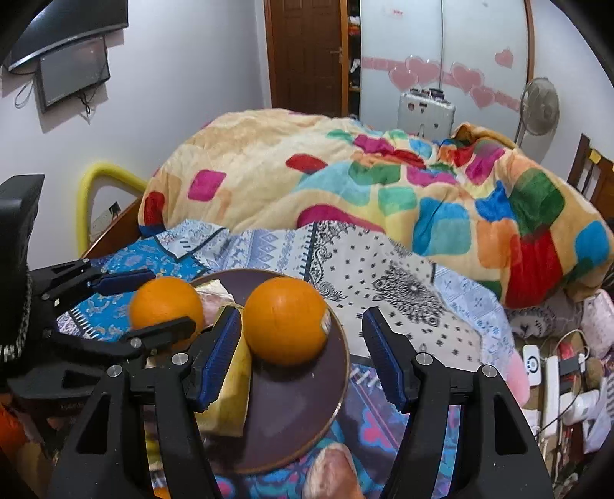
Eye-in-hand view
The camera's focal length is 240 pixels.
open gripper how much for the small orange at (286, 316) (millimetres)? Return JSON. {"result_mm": 64}
